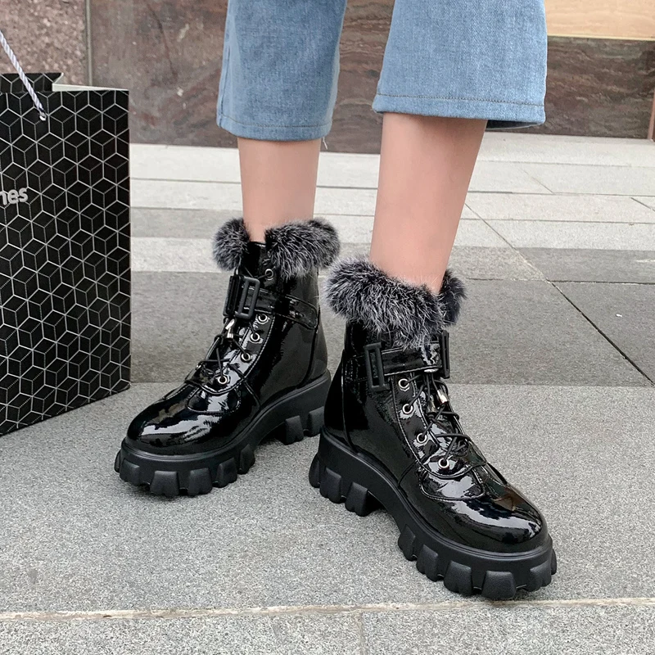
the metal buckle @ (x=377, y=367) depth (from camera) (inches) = 43.8
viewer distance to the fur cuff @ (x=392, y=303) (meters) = 1.085
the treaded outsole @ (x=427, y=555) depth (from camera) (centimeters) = 105.5
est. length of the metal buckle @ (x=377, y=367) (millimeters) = 45
